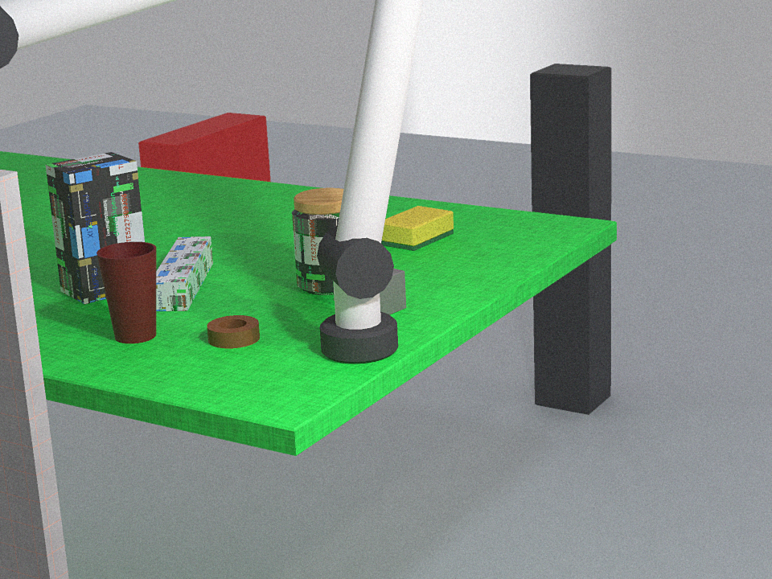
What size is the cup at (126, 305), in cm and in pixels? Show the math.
Actual size ≈ 11.9 cm
Edge pixels: (126, 242), (126, 342)
Size in pixels = 342 - 242 = 100 px
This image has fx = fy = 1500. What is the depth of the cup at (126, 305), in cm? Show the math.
Depth = focal length * actual size / size in pixels = 1500 * 11.9 / 100 = 178.5 cm
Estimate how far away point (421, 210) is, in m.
2.103
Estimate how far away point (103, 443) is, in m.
3.722
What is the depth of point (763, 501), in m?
3.266
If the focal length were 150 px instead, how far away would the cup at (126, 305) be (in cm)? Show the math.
Depth = focal length * actual size / size in pixels = 150 * 11.9 / 100 = 17.9 cm
